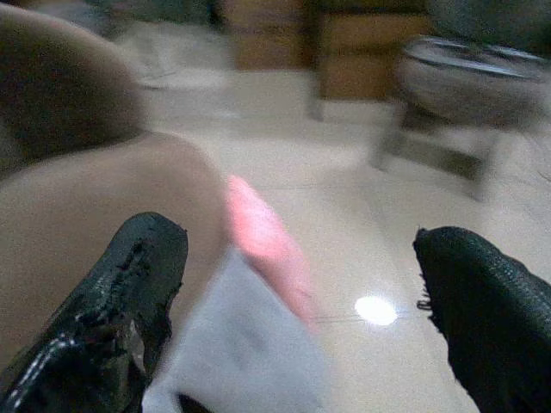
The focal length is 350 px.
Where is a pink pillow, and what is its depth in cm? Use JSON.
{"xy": [262, 244], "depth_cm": 66.7}
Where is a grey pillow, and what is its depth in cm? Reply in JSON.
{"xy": [241, 353], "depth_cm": 54.9}
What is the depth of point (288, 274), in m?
0.747
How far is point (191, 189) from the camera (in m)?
0.721
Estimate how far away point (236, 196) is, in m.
0.780
